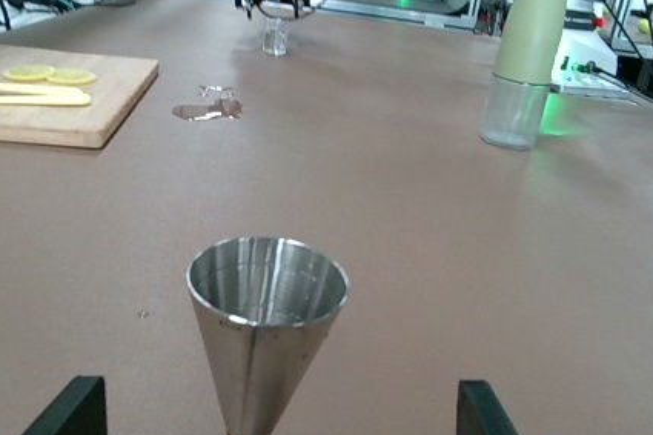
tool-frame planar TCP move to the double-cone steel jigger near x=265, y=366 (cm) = left 0.5, up 0.8
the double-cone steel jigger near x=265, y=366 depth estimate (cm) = 16.1
